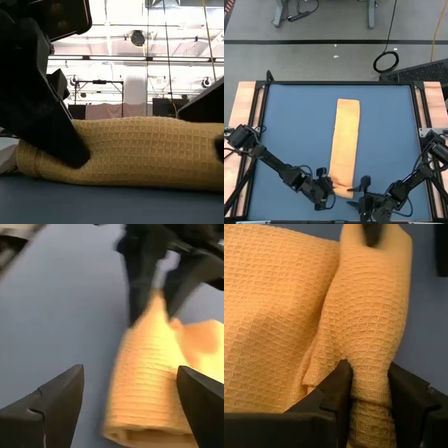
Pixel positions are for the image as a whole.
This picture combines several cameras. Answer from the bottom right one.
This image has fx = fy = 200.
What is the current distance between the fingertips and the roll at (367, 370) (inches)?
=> 0.7 inches
